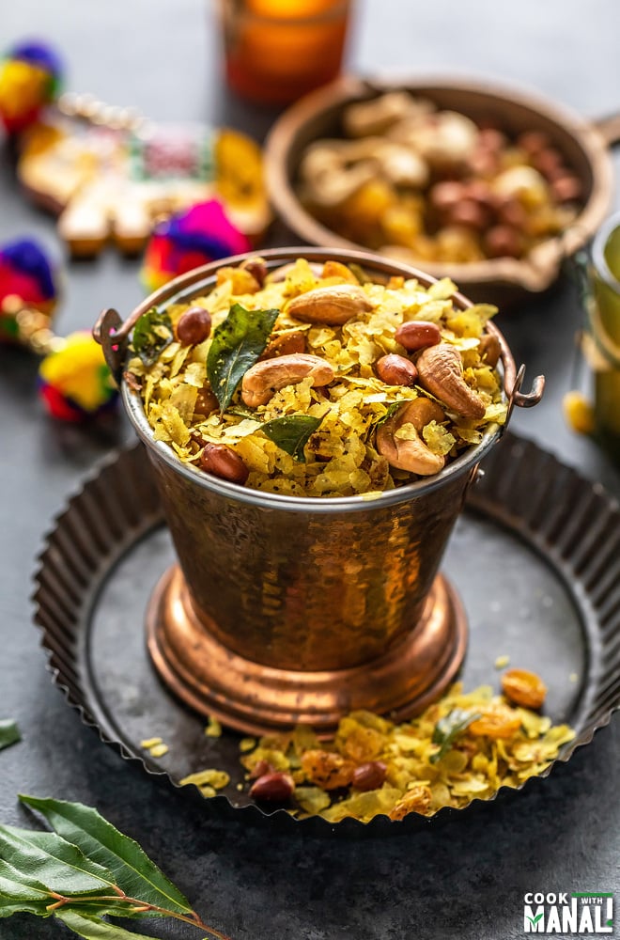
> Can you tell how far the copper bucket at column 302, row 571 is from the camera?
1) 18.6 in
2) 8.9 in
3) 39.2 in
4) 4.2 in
1)
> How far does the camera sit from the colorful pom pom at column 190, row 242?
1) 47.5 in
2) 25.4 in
2)
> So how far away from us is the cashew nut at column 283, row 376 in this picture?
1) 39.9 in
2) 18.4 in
2)
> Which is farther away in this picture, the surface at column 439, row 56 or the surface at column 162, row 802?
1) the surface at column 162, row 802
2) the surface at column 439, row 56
2)
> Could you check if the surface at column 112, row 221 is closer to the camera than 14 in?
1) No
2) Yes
1)
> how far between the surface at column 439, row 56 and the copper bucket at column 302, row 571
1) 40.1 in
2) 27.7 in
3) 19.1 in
3)
